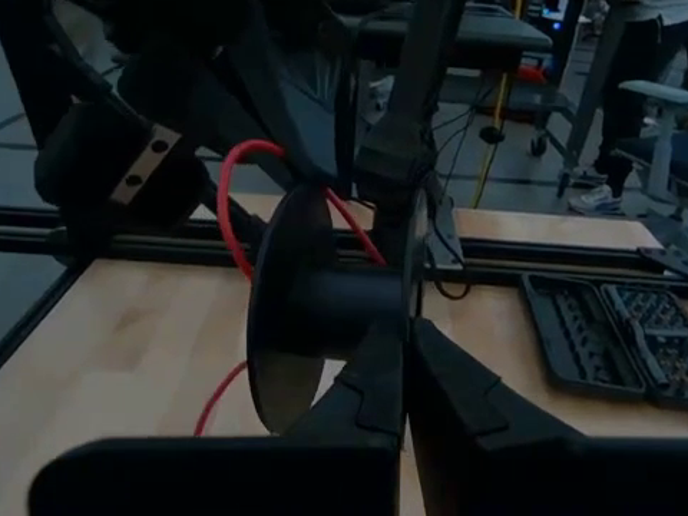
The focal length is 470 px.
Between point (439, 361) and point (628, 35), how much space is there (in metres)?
2.634

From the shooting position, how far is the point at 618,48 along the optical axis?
6.979ft

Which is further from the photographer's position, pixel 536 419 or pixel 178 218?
pixel 178 218

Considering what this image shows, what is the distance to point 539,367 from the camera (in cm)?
44.8

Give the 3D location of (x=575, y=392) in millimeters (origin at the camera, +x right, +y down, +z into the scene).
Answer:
(214, 124, 422)

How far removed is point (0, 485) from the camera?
33.7cm

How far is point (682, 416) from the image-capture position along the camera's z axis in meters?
0.407

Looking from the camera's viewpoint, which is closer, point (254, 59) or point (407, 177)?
point (254, 59)

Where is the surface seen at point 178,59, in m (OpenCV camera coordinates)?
(-0.056, -0.067, 0.159)

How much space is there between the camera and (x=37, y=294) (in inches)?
20.37

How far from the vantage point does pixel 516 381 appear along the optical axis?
433mm

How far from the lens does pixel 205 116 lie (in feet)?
0.519

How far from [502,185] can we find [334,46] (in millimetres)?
2530

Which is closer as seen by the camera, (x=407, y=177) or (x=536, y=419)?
(x=536, y=419)

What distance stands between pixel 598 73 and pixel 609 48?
0.118 m

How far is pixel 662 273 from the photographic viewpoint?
22.10 inches

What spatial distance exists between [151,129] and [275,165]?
0.080 metres

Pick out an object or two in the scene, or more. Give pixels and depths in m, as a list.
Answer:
- black spool (327,307): 0.127 m
